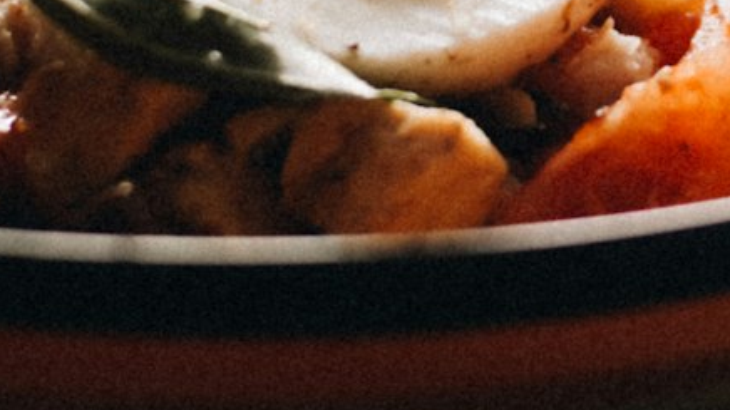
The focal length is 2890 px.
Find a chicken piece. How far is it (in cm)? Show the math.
Pixel: (390, 168)
Edge pixels: (285, 164), (509, 171)
Size in the image = √((509 - 285)² + (171 - 164)²) = 224 px
True size ≈ 2.2 cm
Depth = focal length × true size / size in the image = 2890 × 2.2 / 224 = 28.4 cm
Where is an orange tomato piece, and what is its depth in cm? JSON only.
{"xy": [660, 138], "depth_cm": 30.0}
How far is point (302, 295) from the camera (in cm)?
24.5
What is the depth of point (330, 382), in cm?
25.2
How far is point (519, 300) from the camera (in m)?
0.250
